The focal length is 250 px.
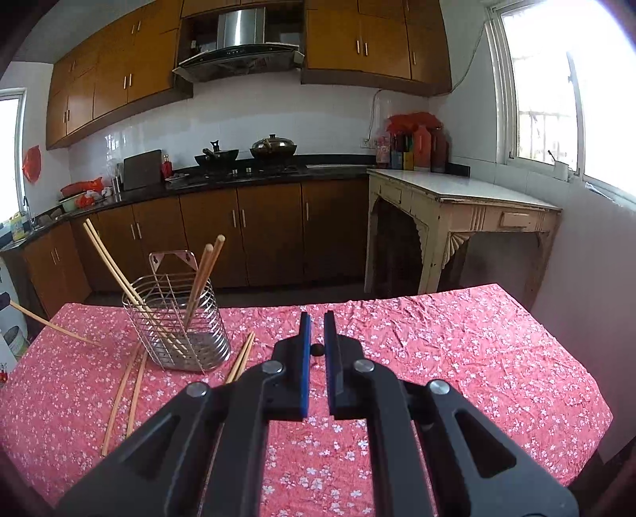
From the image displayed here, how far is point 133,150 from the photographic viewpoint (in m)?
1.529

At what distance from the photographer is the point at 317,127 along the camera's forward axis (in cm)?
171.7

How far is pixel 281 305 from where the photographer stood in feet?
4.841

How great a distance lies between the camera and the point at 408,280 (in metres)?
1.187

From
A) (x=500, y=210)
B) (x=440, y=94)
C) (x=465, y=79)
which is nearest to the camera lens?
(x=500, y=210)

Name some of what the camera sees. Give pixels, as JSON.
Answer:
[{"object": "chopstick", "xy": [317, 349]}, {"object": "basket", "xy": [175, 318]}]

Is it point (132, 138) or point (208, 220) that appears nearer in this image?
point (208, 220)

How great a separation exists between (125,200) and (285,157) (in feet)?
3.796

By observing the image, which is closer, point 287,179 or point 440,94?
point 287,179

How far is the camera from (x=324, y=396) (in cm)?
28.8

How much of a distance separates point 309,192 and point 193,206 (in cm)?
70.4

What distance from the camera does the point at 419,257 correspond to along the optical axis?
1.103m

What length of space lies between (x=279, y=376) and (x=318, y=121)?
1.969 meters

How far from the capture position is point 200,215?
1338mm

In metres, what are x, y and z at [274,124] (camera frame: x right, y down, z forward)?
(-0.326, -1.040, 1.665)

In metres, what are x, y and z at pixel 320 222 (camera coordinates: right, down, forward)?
(0.021, -0.223, 1.461)

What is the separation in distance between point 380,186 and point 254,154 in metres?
0.848

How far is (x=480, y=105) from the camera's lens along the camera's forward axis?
1.102 metres
